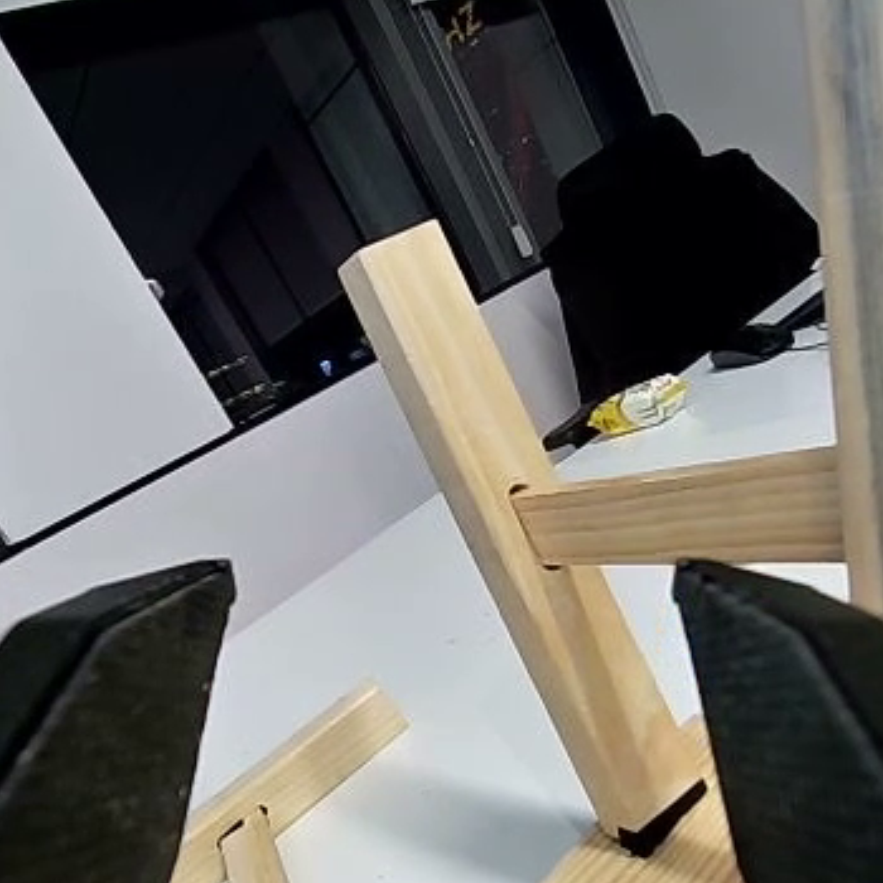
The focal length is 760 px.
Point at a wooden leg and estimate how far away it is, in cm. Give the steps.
Position in the image: (407, 288)
Edges: (383, 241), (665, 828)
Span in the image = √((665 − 383)² + (828 − 241)²) = 651 px
True span ≈ 21.4 cm
Distance from the camera = focal length × true span ÷ span in the image = 760 × 21.4 ÷ 651 = 25.0 cm
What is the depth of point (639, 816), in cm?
25.2
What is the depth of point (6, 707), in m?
0.065
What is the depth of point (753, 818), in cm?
8.3
